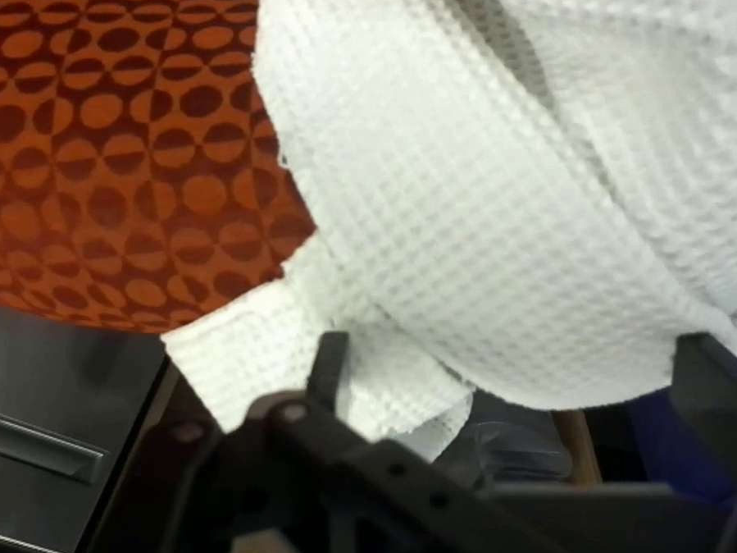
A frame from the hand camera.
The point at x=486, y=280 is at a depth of 14.9 centimetres.
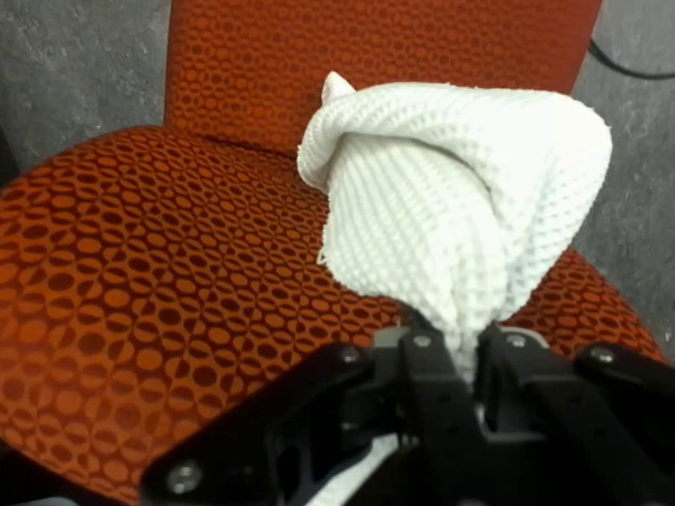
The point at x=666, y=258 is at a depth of 121.6 centimetres.
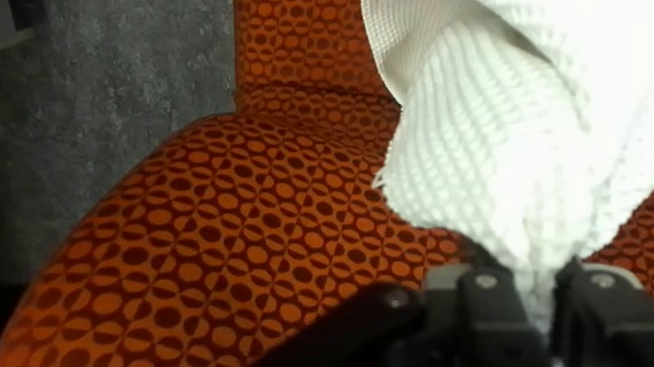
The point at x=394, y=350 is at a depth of 11.2 centimetres.
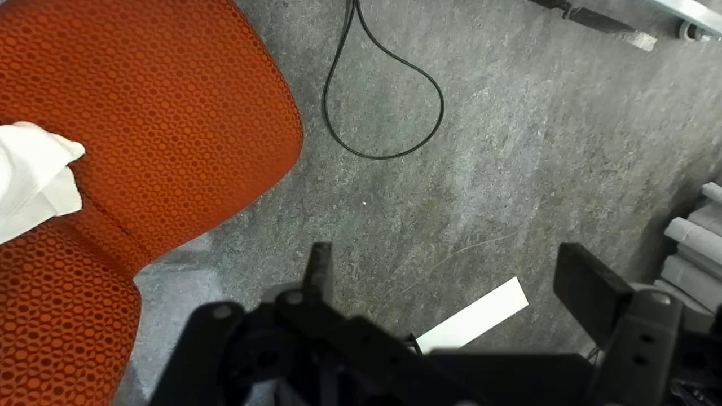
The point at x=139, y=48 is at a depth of 72.6 centimetres.
